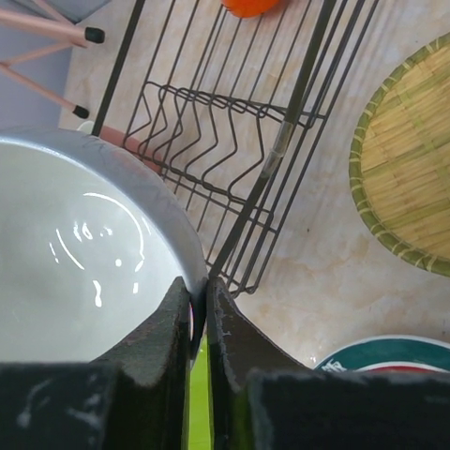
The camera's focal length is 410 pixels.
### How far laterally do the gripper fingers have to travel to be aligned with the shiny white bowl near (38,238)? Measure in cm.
left: 7.0 centimeters

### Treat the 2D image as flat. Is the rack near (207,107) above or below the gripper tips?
above

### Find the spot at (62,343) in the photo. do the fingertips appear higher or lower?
higher

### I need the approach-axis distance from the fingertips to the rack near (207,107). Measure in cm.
36.0 centimeters

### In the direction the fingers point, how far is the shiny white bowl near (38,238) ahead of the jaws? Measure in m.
0.028 meters

